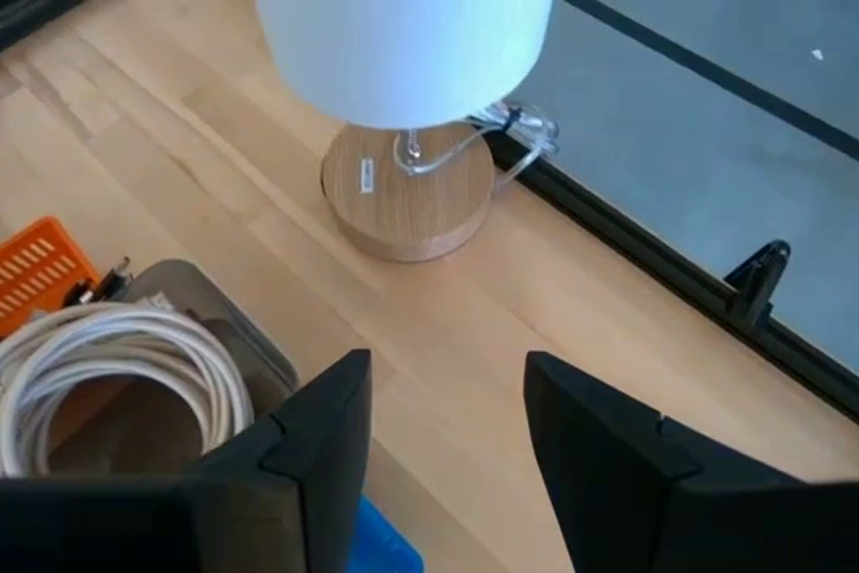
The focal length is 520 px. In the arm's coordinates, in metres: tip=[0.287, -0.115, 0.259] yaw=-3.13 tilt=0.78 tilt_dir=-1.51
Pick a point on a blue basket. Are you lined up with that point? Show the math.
Blue basket: pixel (377, 541)
Where the gripper would land if it went straight down: (439, 473)
Error right in the picture ≈ -0.037 m
Error up in the picture ≈ -0.042 m
Picture right, in the arm's axes = (cos(yaw), sin(yaw)) = (cos(-3.13), sin(-3.13)) = (-1.000, -0.012)
Picture up, in the arm's axes = (-sin(yaw), cos(yaw)) = (0.012, -1.000)
Move = error right × picture right + error up × picture up = -0.037 × (-1.000, -0.012) + (-0.042) × (0.012, -1.000) = (0.036, 0.042) m
Target = tip + move = (0.287, -0.115) + (0.036, 0.042) = (0.323, -0.073) m
Distance to move = √(0.036² + 0.042²) = 0.055 m
Lined up (within 0.02 m)? 0.055 ≥ 0.02, so no
